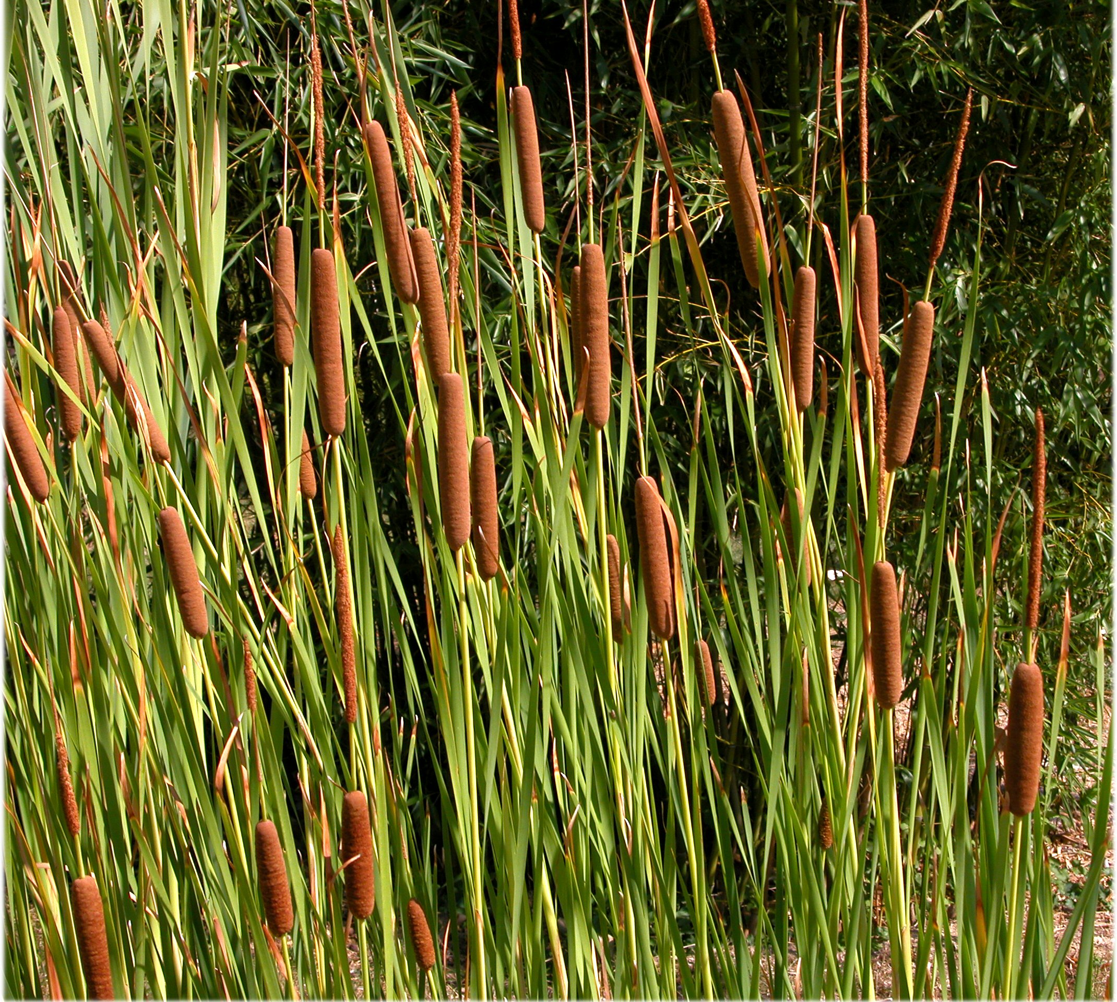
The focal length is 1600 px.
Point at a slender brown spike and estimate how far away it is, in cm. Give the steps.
Position in the image: (1038, 524)
Edge pixels: (1033, 629), (1040, 410)
Apparent span = sqrt((1040 - 1033)^2 + (629 - 410)^2) = 219 px
Physical span ≈ 21.0 cm
Distance from the camera = focal length * physical span / apparent span = 1600 * 21.0 / 219 = 153.4 cm
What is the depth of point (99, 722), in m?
1.670
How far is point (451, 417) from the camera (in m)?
1.488
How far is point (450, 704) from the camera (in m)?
1.648
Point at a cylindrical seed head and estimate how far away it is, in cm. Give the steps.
Position in the image: (326, 341)
Edge pixels: (320, 247), (333, 432)
Apparent span = sqrt((333 - 320)^2 + (432 - 247)^2) = 185 px
Physical span ≈ 18.0 cm
Distance from the camera = focal length * physical span / apparent span = 1600 * 18.0 / 185 = 155.7 cm
